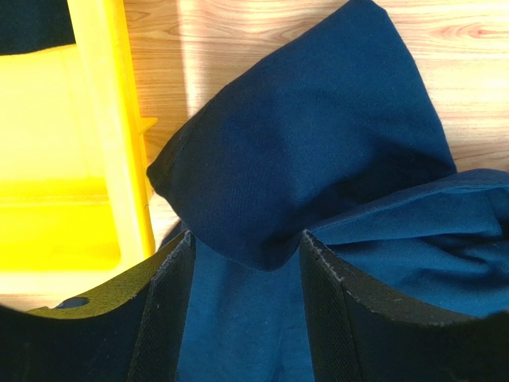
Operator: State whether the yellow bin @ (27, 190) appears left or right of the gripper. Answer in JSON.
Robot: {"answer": "left"}
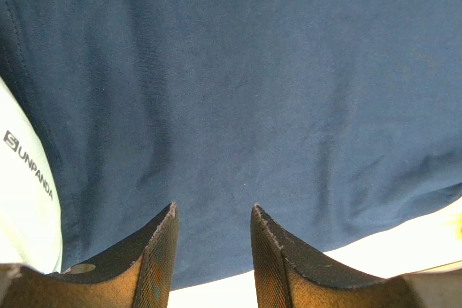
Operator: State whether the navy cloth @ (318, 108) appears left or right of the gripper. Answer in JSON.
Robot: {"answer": "right"}
